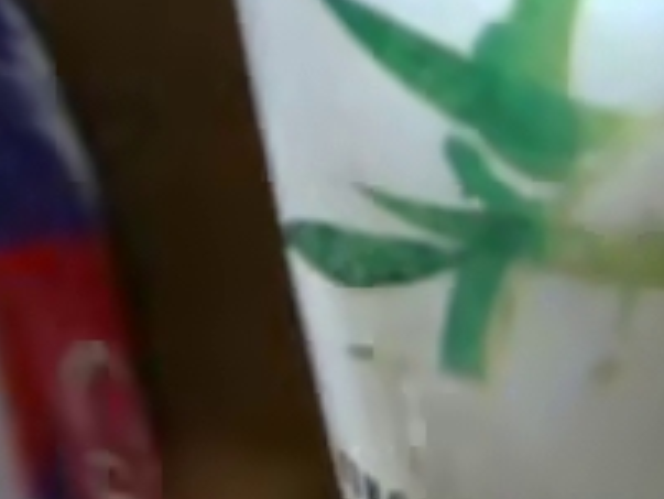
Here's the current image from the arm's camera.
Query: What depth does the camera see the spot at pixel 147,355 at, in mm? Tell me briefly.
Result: The distance from the camera to the spot at pixel 147,355 is 123 mm.
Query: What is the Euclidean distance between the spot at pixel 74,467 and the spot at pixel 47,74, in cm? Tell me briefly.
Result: distance from the spot at pixel 74,467 to the spot at pixel 47,74 is roughly 3.9 cm
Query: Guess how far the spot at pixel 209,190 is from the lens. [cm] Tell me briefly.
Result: Relative to the camera, the spot at pixel 209,190 sits at a depth of 11.6 cm.
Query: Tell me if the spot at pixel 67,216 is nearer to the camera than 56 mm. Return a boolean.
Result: false
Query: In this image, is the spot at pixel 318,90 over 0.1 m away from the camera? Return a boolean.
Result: false
